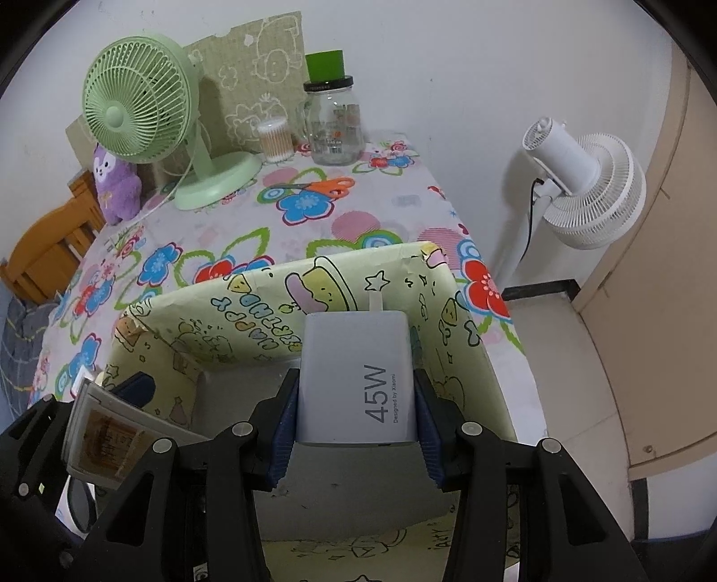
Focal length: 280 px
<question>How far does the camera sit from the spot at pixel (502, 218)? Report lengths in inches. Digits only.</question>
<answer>26.8</answer>
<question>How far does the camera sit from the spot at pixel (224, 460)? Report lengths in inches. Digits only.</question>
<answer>2.4</answer>
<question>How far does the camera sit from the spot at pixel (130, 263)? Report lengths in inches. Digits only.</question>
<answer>12.6</answer>
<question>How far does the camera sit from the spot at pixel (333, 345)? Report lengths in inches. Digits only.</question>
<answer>4.3</answer>
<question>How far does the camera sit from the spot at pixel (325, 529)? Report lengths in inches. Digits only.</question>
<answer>5.2</answer>
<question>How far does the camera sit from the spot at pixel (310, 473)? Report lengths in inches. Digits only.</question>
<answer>6.1</answer>
